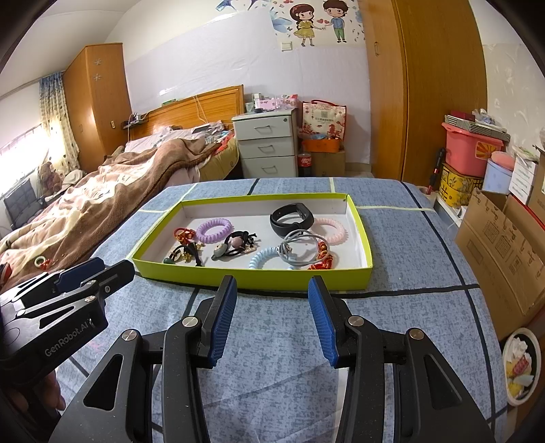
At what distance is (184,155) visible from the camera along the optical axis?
0.94 meters

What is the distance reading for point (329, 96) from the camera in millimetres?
1398

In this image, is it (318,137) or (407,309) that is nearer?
(407,309)

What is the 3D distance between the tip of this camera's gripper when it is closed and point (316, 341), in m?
0.07

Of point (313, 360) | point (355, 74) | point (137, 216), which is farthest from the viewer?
point (355, 74)

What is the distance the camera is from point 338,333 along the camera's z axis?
0.07 meters

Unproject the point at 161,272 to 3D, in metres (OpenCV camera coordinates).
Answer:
(-0.127, 0.051, 0.217)

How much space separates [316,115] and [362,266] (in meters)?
1.50

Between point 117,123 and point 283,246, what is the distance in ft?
8.21

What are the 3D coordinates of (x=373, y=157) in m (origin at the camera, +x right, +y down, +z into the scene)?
(0.818, -0.573, 1.473)

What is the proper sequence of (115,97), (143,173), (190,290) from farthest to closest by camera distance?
(115,97) > (143,173) > (190,290)

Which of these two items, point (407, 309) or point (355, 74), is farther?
point (355, 74)

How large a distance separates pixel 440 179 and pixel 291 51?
144.4 cm

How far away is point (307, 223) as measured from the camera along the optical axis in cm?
25.6

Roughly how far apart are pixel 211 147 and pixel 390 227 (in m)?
1.24

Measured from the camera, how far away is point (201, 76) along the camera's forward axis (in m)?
1.48

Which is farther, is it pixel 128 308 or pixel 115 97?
pixel 115 97

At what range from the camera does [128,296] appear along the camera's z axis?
0.682ft

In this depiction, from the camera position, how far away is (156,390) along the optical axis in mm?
118

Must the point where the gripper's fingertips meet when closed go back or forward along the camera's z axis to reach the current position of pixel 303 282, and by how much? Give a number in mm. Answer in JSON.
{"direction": "forward", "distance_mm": 61}

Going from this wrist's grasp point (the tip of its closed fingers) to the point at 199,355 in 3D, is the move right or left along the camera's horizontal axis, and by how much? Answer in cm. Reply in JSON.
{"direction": "left", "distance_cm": 2.7}

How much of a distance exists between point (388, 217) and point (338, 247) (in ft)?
0.36

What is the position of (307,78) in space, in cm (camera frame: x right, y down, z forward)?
(29.4, -120.7, 135.0)

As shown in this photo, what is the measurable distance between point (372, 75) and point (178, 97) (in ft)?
5.71

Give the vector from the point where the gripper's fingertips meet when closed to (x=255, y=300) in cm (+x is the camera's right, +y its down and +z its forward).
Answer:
(-1.7, 3.3, 6.8)

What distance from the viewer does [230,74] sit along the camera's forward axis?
1438mm

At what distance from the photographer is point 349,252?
0.773 ft
